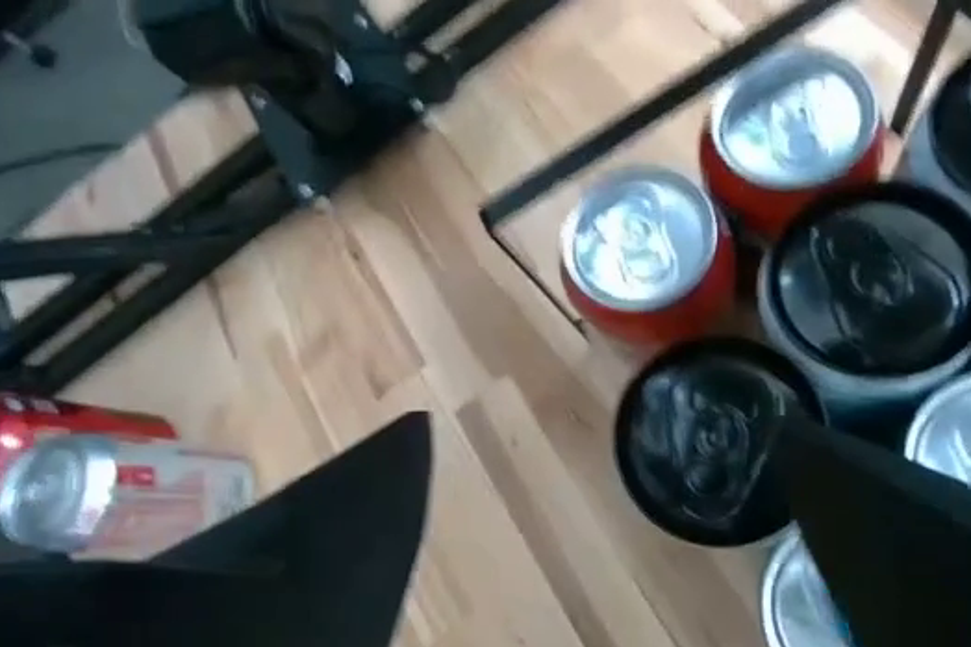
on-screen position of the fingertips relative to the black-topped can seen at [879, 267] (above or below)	below
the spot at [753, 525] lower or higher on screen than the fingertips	lower
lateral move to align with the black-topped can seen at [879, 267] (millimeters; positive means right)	+71
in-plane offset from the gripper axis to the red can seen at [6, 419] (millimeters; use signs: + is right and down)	(-329, +110)
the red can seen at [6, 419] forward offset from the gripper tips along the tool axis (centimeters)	20.3
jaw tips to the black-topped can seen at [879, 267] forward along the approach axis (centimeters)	5.6
